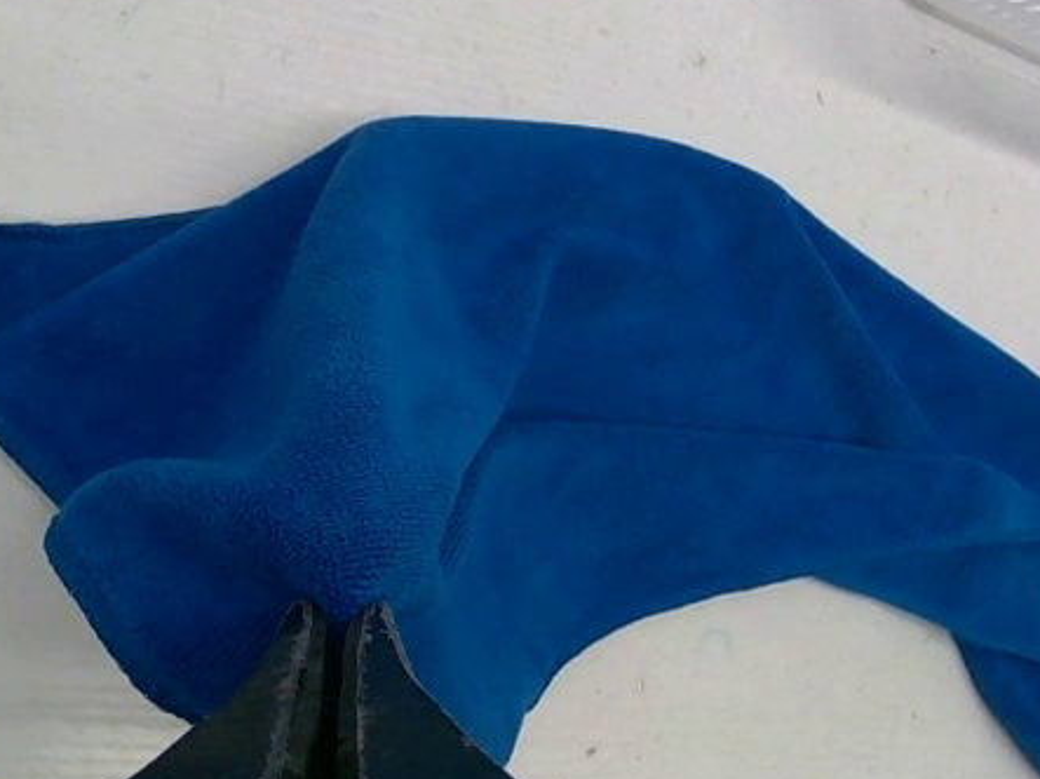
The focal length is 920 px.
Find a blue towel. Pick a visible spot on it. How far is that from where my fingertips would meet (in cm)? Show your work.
Where the fingertips would meet: at (347, 611), depth ≈ 14.8 cm
Blue towel: at (536, 388), depth ≈ 29.7 cm
Forward = object depth − fingertip depth = 29.7 − 14.8 = 14.9 cm
Right of the fingertips ≈ 5.3 cm
Down from the fingertips ≈ -4.8 cm
Straight-line distance = √(forward² + right² + down²) = √(14.9² + 5.3² + (-4.8)²) = 16.5 cm
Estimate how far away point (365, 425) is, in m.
0.19
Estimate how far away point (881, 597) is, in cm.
35.7
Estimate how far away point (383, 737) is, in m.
0.09
